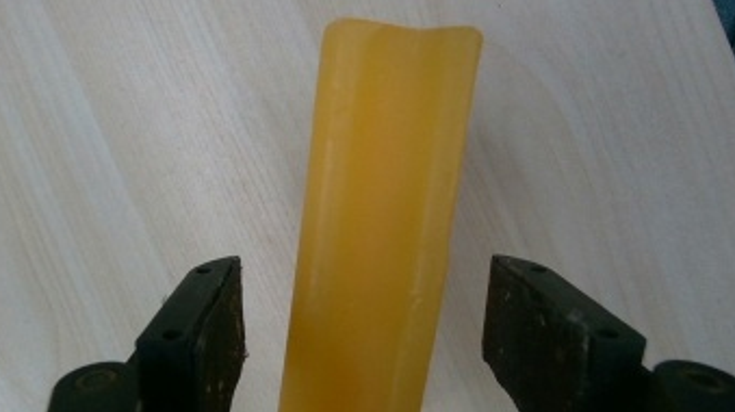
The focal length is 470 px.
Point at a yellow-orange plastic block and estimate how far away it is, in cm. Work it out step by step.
Location: (395, 76)
Endpoints: (298, 263), (442, 280)
Span in the image = sqrt((442 - 298)^2 + (280 - 263)^2) = 145 px
Physical span ≈ 3.3 cm
Depth = focal length * physical span / span in the image = 470 * 3.3 / 145 = 10.7 cm
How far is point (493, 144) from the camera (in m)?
0.154
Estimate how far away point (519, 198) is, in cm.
15.5
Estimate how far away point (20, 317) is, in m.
0.186
